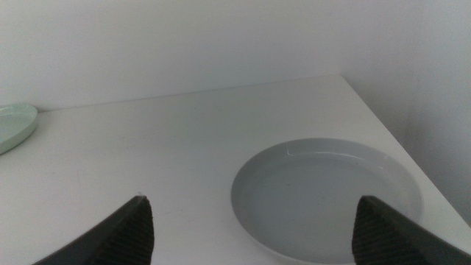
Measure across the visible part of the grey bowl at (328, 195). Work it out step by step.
Actual span: about 18.8 cm
Edges: (231, 201), (422, 201)
Span in the image = 422 - 231 = 191 px
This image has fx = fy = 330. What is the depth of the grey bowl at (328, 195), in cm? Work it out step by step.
Depth = focal length * actual span / span in the image = 330 * 18.8 / 191 = 32.5 cm
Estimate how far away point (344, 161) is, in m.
0.404
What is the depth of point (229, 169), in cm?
41.7
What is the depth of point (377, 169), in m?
0.378
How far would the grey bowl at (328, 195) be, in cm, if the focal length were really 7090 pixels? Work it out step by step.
Depth = focal length * actual span / span in the image = 7090 * 18.8 / 191 = 697.9 cm
